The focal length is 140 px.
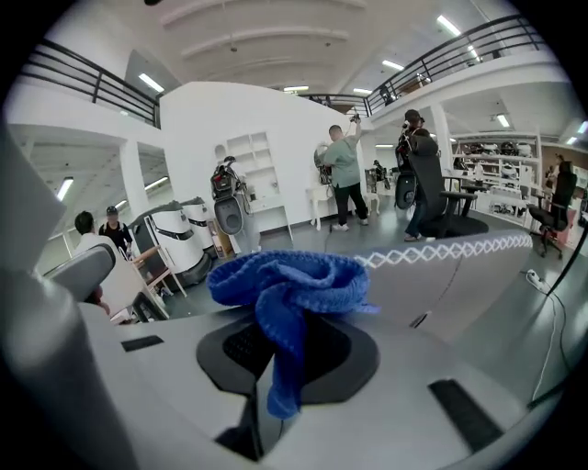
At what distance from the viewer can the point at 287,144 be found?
2186 mm

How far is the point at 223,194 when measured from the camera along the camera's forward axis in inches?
57.00

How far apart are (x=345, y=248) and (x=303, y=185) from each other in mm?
1408

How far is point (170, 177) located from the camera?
1955mm

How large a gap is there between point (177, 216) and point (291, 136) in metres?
2.17

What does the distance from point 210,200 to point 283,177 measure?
137.0 cm

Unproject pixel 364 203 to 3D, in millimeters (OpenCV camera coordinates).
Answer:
(1121, -489, 2083)

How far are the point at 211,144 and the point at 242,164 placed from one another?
66.6 centimetres

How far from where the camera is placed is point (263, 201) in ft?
6.53

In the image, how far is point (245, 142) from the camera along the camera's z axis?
203.8cm

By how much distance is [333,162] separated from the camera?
1791 millimetres

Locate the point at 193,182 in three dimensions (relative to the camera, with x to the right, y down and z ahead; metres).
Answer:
(-1.814, -0.915, 2.063)

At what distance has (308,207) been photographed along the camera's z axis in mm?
2639

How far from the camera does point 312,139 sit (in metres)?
2.24

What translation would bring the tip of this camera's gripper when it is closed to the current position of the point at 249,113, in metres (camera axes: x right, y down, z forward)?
(-0.779, -2.126, 1.772)

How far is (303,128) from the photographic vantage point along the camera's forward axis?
7.042 feet

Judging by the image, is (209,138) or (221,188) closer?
(221,188)

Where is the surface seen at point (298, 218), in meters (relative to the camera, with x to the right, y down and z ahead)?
(0.059, -0.282, 2.668)

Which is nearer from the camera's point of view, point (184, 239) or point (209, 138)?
point (184, 239)

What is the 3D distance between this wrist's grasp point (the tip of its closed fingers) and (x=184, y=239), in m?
1.85

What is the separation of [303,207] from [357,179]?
3.638 feet

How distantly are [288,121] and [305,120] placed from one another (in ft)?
1.01
